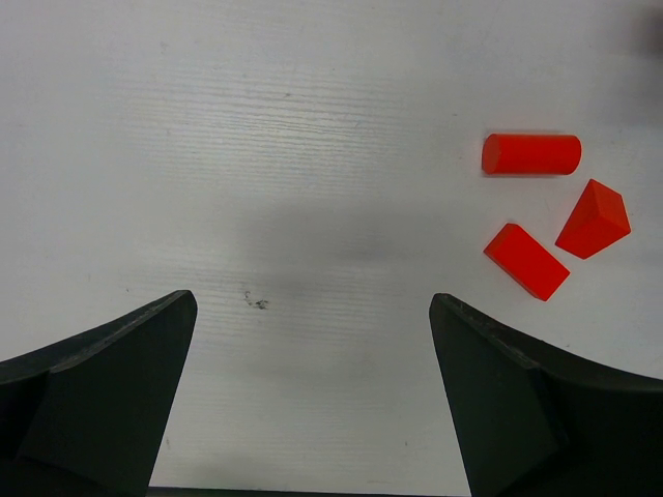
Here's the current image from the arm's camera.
How big is the gap between the gripper tips and the small wedge-like block at (514, 251) (cm)? -> about 16.2 cm
How big is the gap between the gripper tips and the red cylinder at (510, 154) (cm)? -> about 15.6 cm
